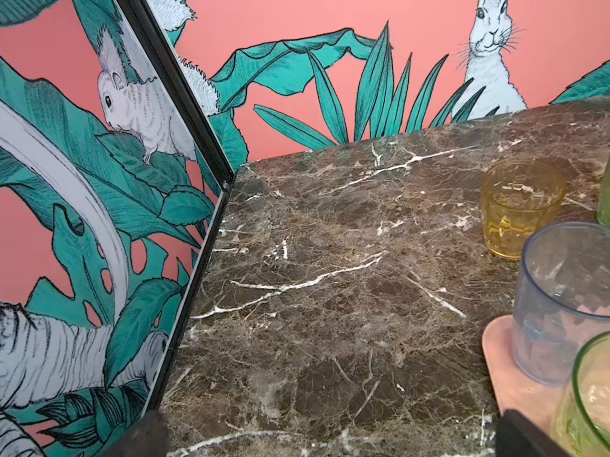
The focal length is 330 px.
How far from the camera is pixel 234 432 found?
36.7 cm

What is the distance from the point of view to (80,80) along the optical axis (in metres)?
0.447

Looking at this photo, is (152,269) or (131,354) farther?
(152,269)

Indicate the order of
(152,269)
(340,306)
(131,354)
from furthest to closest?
(152,269) → (131,354) → (340,306)

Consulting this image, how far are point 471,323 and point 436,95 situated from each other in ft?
1.344

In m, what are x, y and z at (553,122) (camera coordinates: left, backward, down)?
(-0.423, -0.546, -0.168)

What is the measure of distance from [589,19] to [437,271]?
18.15 inches

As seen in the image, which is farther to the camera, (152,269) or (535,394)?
(152,269)

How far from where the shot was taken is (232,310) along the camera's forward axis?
0.478 metres

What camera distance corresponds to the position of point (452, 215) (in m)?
0.479

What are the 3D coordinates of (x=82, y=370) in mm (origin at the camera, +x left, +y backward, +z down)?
(248, -394, 150)

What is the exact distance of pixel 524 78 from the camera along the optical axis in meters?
0.571

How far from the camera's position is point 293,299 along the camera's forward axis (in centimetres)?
46.0

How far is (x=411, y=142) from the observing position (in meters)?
0.618

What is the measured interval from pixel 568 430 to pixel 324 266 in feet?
1.062

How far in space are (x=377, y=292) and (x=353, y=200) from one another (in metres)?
0.177

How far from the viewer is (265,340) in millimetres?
432

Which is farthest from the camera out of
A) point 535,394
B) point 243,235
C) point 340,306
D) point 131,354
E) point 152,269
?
point 243,235

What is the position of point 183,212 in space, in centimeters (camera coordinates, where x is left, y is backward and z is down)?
(21.4, -61.9, -2.6)

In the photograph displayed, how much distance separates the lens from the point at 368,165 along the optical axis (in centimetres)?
61.0

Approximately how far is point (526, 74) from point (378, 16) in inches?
10.96

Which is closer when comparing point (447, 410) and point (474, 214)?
point (447, 410)

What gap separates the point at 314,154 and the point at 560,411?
21.74 inches
